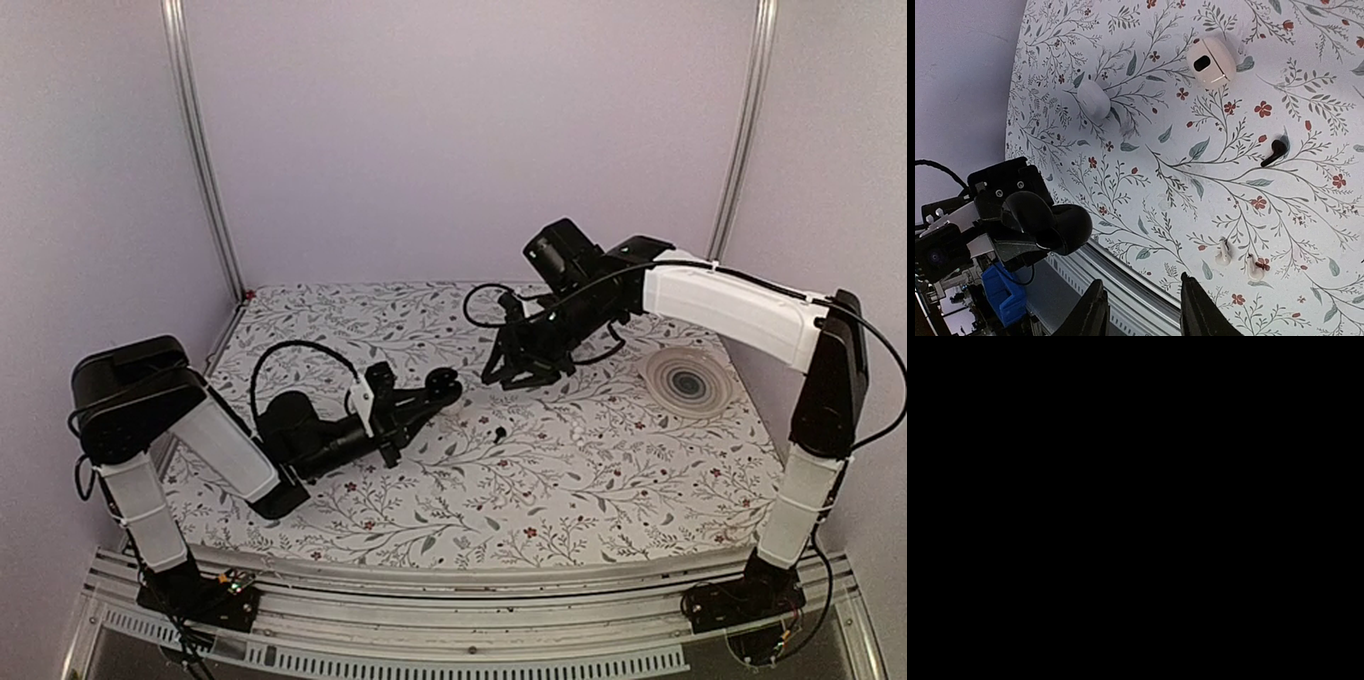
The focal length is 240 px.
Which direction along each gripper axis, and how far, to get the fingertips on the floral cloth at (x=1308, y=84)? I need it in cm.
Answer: right by 15.8 cm, then up by 8.2 cm, then forward by 13.2 cm
